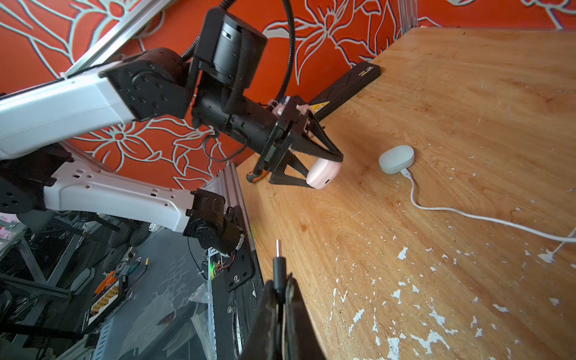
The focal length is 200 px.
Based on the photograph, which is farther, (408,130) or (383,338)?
(408,130)

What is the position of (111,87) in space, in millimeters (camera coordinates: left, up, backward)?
(185, 89, -219)

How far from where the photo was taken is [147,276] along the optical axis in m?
0.581

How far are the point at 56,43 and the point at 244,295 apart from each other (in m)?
0.651

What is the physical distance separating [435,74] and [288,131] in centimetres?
46.0

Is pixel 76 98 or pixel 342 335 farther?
pixel 342 335

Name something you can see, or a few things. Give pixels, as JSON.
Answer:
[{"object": "black cable plug", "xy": [278, 268]}]

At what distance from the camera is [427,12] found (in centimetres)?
60.4

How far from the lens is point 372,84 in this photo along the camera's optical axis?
582mm

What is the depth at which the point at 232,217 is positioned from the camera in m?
0.523

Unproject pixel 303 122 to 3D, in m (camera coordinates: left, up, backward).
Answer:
(-0.027, 0.060, -0.247)

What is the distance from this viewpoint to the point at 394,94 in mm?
508

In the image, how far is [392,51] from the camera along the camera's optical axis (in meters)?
0.624

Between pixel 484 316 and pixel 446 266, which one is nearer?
pixel 484 316

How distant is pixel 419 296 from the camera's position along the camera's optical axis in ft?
0.859

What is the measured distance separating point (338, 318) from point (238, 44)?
0.355 m

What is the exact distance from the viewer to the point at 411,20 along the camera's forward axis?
0.650 m

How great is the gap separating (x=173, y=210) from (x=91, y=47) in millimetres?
433
